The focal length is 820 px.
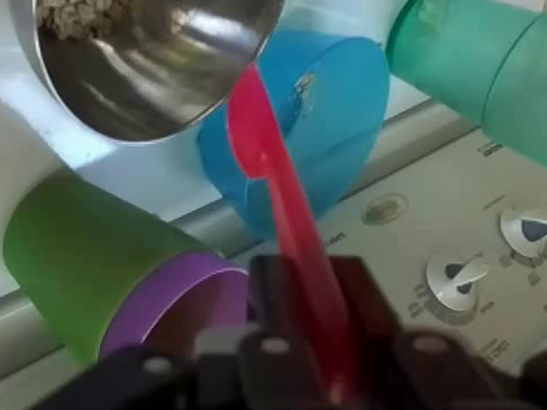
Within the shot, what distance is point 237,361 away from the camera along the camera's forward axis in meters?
0.130

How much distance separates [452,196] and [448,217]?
0.076ft

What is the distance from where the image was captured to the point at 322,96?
49.3cm

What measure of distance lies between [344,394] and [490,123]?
403mm

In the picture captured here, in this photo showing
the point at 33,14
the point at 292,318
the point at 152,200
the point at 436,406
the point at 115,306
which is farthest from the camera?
the point at 152,200

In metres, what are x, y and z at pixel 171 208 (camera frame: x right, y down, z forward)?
(-0.057, 0.002, 0.454)

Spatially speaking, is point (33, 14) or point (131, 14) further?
point (131, 14)

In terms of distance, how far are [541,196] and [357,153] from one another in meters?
0.218

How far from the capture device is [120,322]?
326mm

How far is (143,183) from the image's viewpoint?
0.425 meters

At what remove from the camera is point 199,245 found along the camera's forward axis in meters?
0.349

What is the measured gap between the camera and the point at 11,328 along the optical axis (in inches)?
15.65

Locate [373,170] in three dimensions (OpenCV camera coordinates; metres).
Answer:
(0.068, -0.024, 0.593)

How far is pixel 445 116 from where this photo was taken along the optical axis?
67.0 centimetres

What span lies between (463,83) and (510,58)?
0.101 ft

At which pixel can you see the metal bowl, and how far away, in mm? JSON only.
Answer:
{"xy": [226, 17], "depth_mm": 347}

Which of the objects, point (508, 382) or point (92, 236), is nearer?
point (508, 382)

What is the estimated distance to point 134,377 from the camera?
11.4cm
